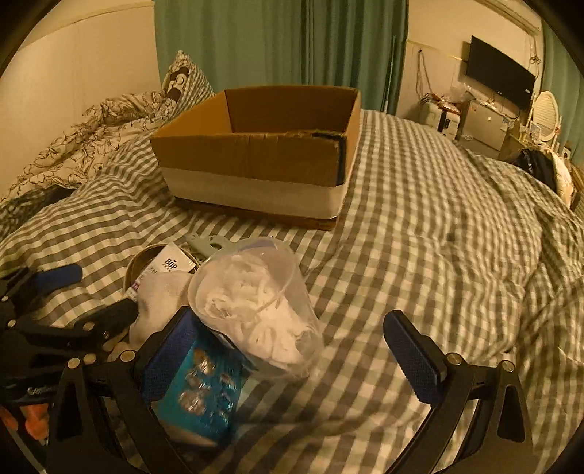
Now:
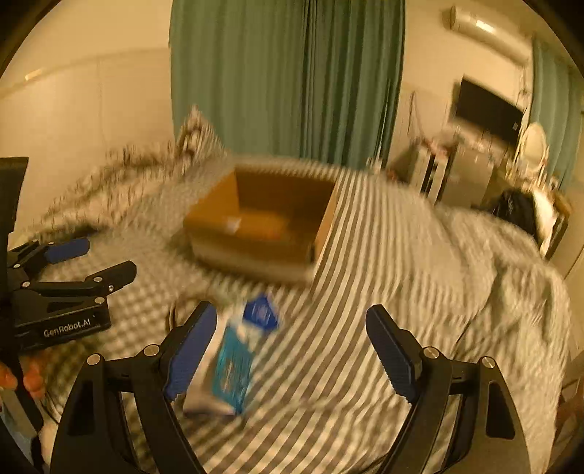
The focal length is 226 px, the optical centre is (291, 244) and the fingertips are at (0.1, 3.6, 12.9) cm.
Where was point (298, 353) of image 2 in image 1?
[325, 334]
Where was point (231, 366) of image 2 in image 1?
[206, 369]
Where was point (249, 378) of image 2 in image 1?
[243, 377]
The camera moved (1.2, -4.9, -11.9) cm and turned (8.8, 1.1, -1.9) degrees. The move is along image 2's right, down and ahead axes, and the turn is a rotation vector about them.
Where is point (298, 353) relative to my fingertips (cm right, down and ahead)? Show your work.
In image 1: (325, 334)
Lens distortion: too large to triangulate
Depth: about 27.0 cm
Right of the camera: about 0.9 cm
Down from the camera: about 14.2 cm
From the fingertips = (right, down, depth) - fingertips = (0.9, 14.2, 27.0) - (0.1, 3.6, 12.9) = (0.8, 10.6, 14.1) cm
Between the fingers? no
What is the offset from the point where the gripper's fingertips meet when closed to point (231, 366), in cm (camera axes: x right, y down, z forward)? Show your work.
In image 1: (206, 369)
Lens distortion: too large to triangulate
Depth: about 21.7 cm
Right of the camera: about -6.6 cm
Down from the camera: about 13.5 cm
From the fingertips = (right, down, depth) - fingertips = (-6.6, 13.5, 21.7) - (0.1, 3.6, 12.9) = (-6.7, 9.9, 8.8) cm
Between the fingers? no
